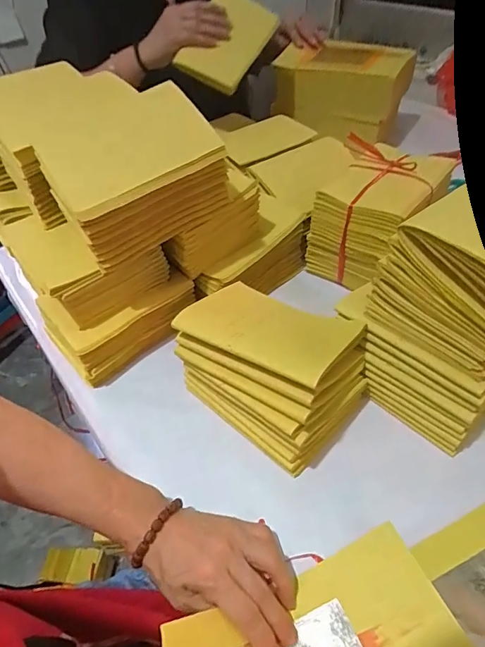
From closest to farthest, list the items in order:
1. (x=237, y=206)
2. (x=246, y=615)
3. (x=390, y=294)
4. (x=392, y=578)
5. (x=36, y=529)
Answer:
1. (x=246, y=615)
2. (x=392, y=578)
3. (x=390, y=294)
4. (x=237, y=206)
5. (x=36, y=529)

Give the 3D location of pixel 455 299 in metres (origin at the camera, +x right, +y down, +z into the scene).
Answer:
(0.172, -0.019, 0.333)

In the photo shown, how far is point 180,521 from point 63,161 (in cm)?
60.6

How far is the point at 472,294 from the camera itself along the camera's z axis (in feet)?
1.062

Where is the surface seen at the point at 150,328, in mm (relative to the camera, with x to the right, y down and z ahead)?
(-113, 6, 508)

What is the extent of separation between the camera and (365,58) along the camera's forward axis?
0.786 metres

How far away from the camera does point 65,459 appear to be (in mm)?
327

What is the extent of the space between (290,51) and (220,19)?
23.5 centimetres

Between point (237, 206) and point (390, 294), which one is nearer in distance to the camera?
point (390, 294)

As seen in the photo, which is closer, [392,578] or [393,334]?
[392,578]

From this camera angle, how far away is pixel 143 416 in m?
0.495

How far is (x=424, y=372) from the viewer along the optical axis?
0.391 metres

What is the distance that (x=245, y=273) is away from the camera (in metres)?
0.526

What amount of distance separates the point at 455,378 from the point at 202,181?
0.308 meters

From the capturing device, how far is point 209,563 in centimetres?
30.0

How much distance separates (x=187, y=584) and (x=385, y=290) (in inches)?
11.47

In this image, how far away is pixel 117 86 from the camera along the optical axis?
0.551 meters

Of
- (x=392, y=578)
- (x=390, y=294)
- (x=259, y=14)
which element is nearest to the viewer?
(x=392, y=578)

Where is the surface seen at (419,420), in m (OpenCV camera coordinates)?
(0.178, 0.098, 0.418)

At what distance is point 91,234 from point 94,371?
16.6cm

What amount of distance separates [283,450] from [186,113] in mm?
510

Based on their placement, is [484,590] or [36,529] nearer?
[484,590]

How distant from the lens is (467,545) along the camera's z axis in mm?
351
